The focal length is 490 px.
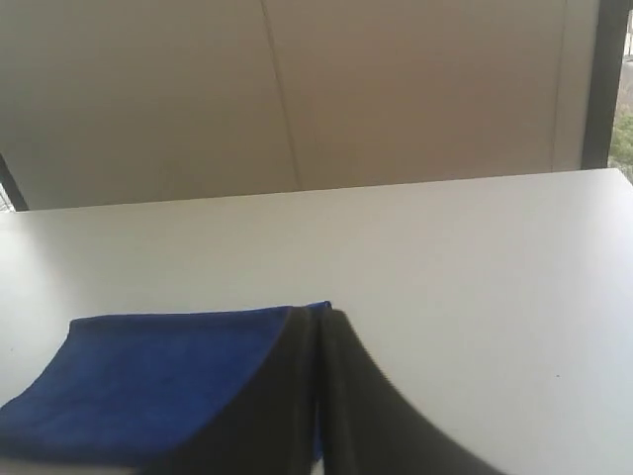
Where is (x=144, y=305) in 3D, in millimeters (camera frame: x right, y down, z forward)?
(-206, 107, 592)

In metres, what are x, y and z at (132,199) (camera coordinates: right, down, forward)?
(-0.360, -0.034, 0.962)

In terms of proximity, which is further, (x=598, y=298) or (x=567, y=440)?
(x=598, y=298)

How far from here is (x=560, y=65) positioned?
746 mm

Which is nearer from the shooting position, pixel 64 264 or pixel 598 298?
pixel 598 298

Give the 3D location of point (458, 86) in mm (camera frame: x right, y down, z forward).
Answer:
(227, -206, 776)

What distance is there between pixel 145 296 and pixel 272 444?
0.585 meters

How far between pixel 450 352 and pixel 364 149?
46.9 centimetres

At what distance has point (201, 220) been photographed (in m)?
0.762

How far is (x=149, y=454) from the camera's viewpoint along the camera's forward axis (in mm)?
395

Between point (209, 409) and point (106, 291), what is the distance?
28.1cm

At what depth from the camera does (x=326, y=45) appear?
767mm

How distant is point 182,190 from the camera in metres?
0.936

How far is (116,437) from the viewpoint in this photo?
415mm

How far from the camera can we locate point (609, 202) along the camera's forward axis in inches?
23.85

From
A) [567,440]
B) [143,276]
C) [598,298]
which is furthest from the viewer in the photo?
[143,276]

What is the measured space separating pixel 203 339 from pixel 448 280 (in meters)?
0.268

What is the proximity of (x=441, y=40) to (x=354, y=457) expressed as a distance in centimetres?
76.8

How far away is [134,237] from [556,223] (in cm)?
58.8

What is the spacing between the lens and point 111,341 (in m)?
0.529

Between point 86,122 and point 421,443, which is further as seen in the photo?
point 86,122

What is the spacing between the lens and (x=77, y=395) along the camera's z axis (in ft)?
1.537

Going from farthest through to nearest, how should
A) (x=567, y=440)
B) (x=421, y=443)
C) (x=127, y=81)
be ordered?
(x=127, y=81) → (x=567, y=440) → (x=421, y=443)
